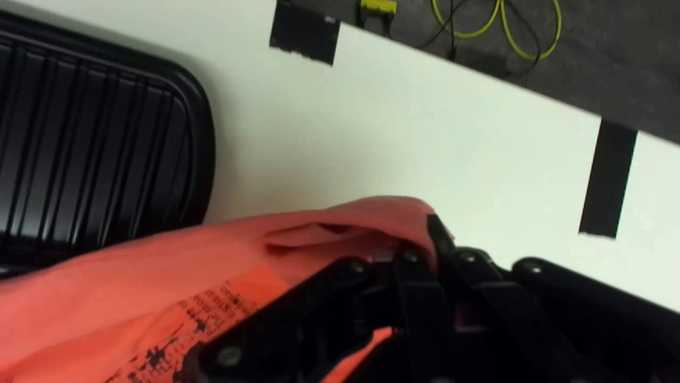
| the point at x=320, y=39 depth | 30 centimetres |
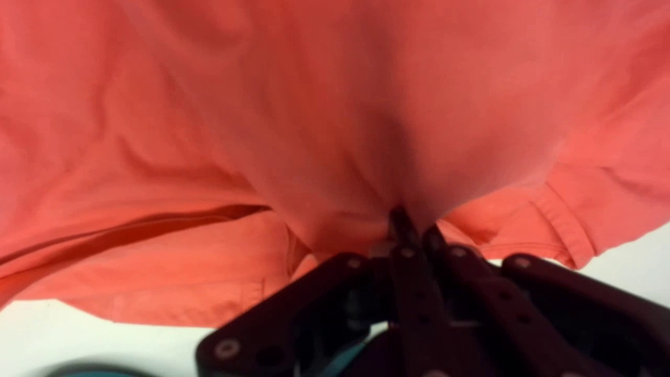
| the sweatshirt located at x=220, y=115 depth | 15 centimetres |
